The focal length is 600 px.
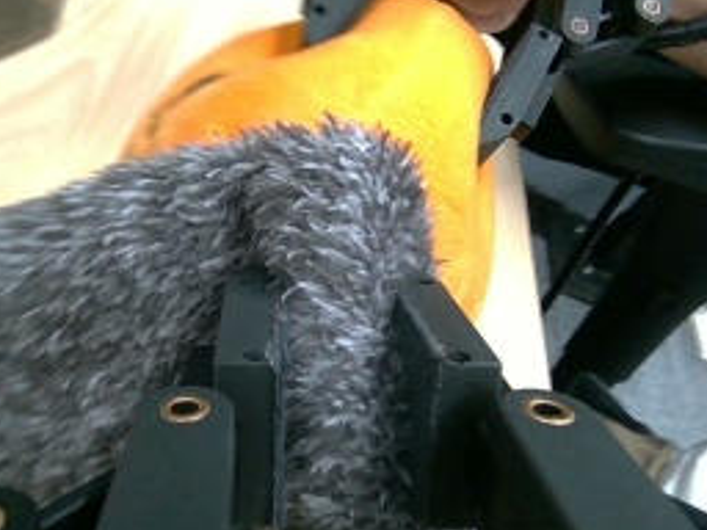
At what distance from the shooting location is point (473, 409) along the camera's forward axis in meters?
0.080

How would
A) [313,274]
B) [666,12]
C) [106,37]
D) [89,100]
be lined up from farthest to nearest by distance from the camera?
[106,37], [89,100], [666,12], [313,274]

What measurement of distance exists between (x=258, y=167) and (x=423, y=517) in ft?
0.185

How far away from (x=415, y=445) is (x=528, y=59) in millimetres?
119

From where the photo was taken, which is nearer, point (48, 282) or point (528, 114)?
point (48, 282)

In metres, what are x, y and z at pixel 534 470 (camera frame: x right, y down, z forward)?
(0.018, 0.021, 0.064)

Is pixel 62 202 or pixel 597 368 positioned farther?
pixel 597 368

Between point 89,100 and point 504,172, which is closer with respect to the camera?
point 89,100

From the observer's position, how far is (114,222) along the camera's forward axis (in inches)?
3.88

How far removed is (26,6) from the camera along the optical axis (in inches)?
9.82

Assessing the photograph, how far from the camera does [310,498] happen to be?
79mm

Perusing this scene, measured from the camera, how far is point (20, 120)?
0.236 meters

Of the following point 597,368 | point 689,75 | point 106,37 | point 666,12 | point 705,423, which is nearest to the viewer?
point 666,12

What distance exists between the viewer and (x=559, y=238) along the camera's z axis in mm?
1522

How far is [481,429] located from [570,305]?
4.670 ft

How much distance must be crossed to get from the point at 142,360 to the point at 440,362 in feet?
0.167

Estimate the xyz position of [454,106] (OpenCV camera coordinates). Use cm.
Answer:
(2.4, -3.9, 15.3)

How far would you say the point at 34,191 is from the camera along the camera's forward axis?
0.216 meters

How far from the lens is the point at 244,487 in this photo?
7.6cm

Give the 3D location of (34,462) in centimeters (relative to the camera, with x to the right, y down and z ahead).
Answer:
(-5.6, 3.5, 9.8)

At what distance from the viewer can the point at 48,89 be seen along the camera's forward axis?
0.253 m

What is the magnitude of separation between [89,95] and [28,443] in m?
0.206

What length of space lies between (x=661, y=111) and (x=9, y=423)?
13.71 inches
